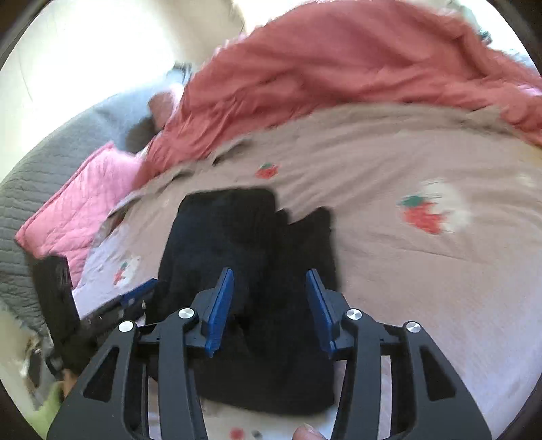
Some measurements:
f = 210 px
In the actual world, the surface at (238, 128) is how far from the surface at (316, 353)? Just about 563 mm.
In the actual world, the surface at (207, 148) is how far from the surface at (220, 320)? Just about 563 mm.
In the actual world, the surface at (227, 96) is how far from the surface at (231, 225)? Just about 462 mm.
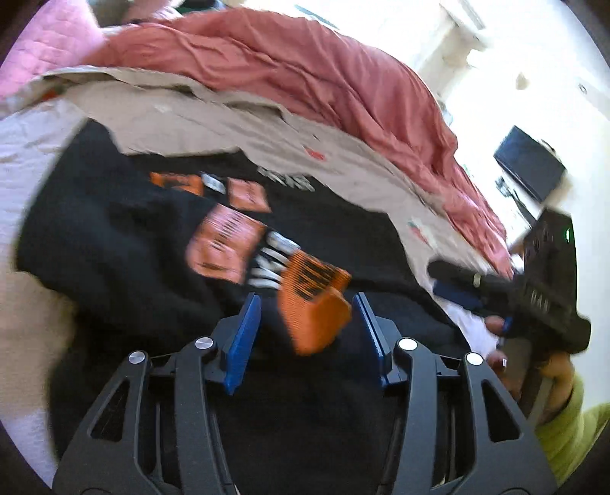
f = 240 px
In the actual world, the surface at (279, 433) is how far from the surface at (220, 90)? Just about 592 mm.
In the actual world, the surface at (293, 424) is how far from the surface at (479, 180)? Just about 2652 mm.
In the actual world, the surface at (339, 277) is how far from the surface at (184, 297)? Just about 121 mm.
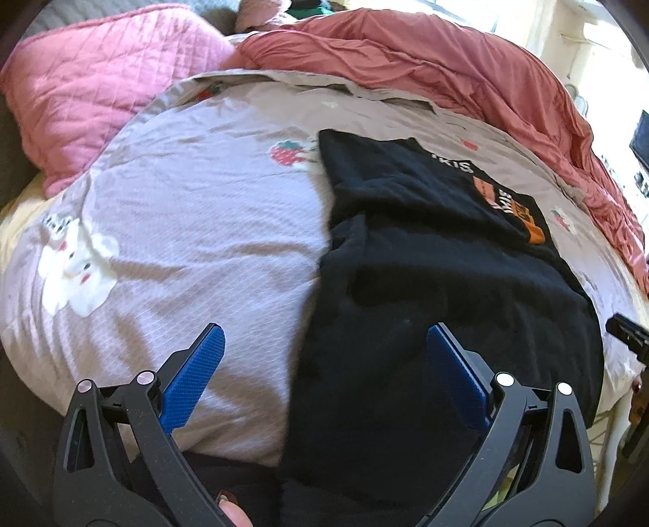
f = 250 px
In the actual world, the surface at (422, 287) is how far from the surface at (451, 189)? Just about 166 mm.
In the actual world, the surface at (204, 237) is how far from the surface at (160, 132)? Just about 263 mm.
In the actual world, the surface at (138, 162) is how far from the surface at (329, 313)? Just about 312 mm.
